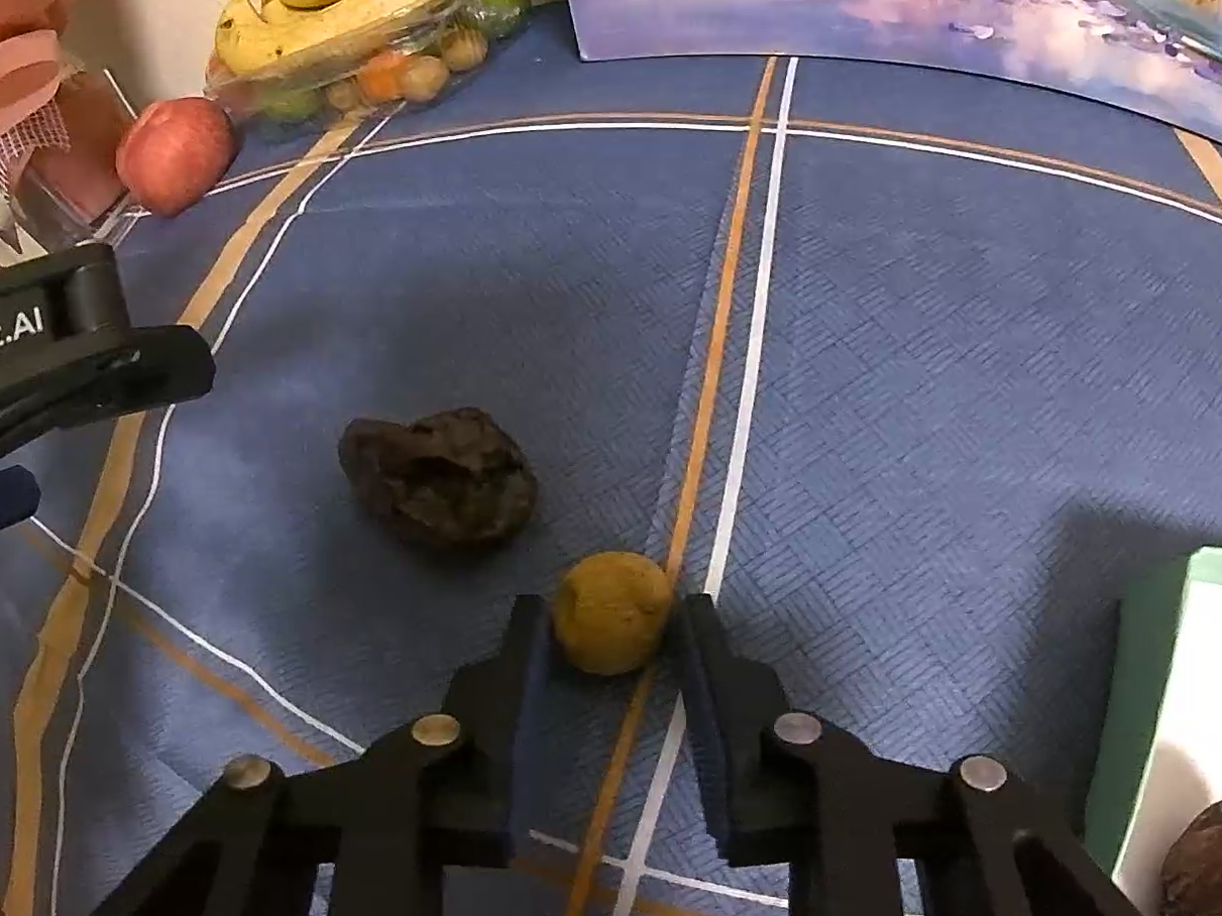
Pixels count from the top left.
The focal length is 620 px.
Input: If the small yellow-brown round fruit at (612, 611) were nudged slightly to the right in the image, would the gap between it and the red apple at (173, 155) in the photo shrink?
[a] yes [b] no
Output: [b] no
Input: Pushing a blind up over this picture from the bottom, which disappears first: the small yellow-brown round fruit at (612, 611) or the red apple at (173, 155)?
[a] the red apple [b] the small yellow-brown round fruit
Output: [b] the small yellow-brown round fruit
Input: In the camera image, which way should you not move to go from the small yellow-brown round fruit at (612, 611) toward the red apple at (173, 155), right or left?
[a] right [b] left
Output: [a] right
